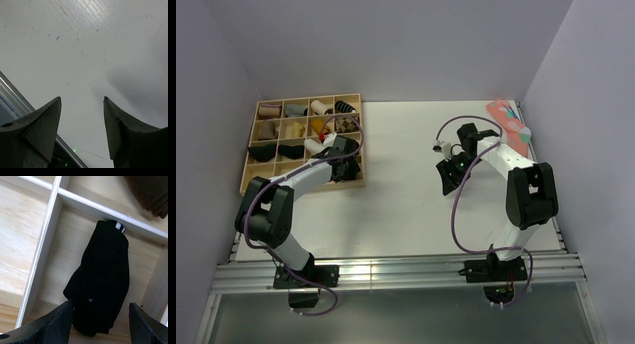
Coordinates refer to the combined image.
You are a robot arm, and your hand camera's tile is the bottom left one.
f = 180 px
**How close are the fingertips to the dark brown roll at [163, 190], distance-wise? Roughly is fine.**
0.10 metres.

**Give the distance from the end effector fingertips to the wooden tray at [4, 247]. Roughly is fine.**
0.10 metres.

